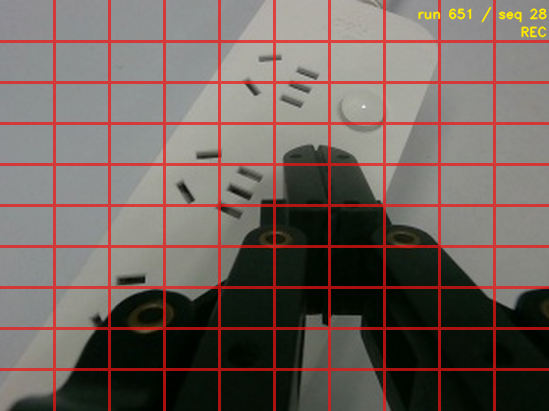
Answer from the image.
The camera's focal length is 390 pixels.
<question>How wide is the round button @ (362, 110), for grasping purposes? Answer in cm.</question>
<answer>1.6</answer>
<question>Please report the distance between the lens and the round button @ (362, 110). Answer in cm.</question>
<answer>12.5</answer>
